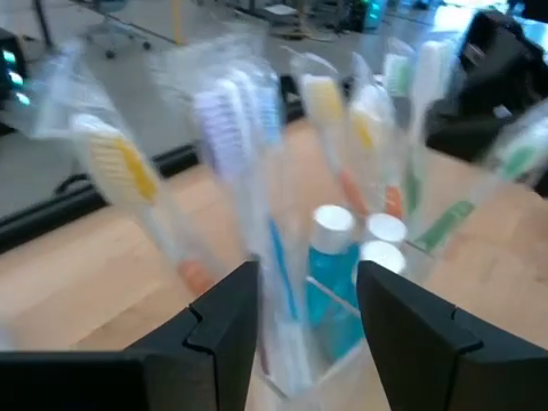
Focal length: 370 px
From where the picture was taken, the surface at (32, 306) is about 10 inches away.
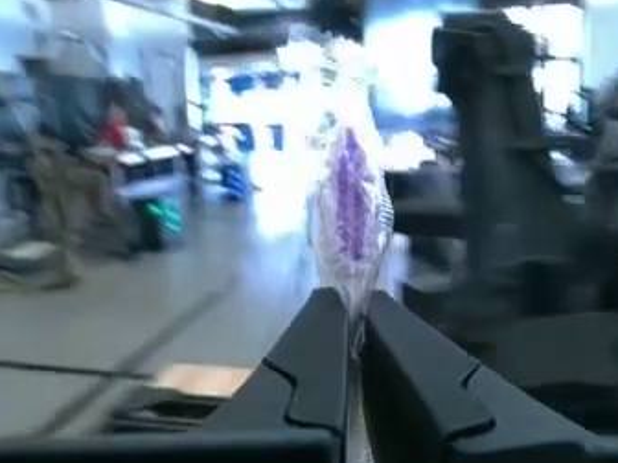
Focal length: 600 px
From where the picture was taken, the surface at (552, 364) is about 10 inches away.
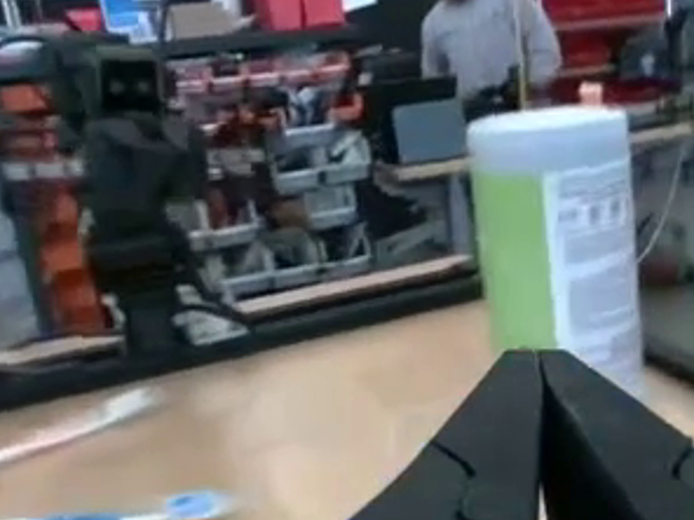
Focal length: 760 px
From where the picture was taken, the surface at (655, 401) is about 20 inches away.
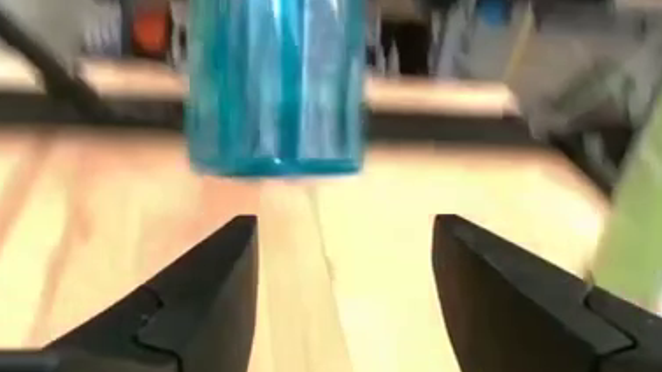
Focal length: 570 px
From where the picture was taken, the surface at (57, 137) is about 21 inches away.
